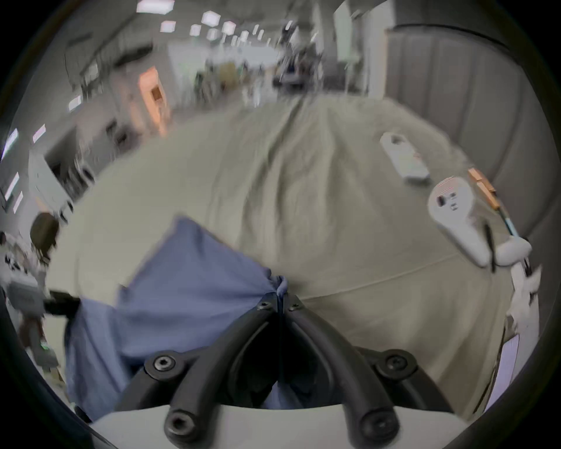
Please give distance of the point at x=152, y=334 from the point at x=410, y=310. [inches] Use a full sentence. A string stretched from the point at x=152, y=334 to the point at x=410, y=310 would measure 10.1 in.
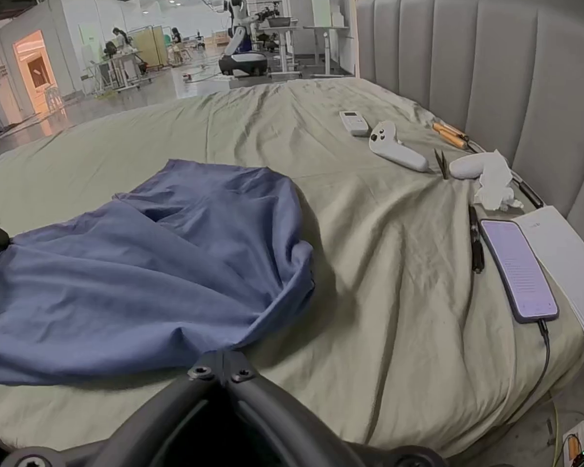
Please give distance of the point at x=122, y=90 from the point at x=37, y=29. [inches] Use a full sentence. A string stretched from the point at x=122, y=90 to the point at x=37, y=29 would measure 134.4 in.
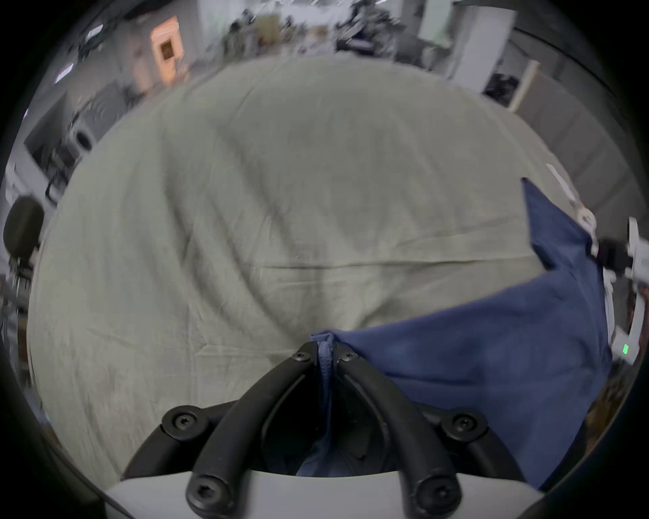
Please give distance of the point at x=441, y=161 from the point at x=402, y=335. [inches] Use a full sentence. A string stretched from the point at x=441, y=161 to the point at x=402, y=335 would measure 7.0 in.
